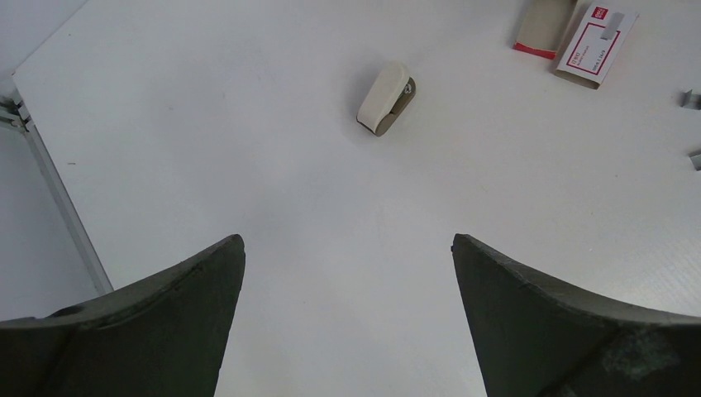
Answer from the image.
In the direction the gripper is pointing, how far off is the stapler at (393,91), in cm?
19.5 cm
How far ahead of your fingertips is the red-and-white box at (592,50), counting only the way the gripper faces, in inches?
8.3 in
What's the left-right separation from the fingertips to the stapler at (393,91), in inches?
right by 1.5 in
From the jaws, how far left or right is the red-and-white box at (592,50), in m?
right by 0.209 m
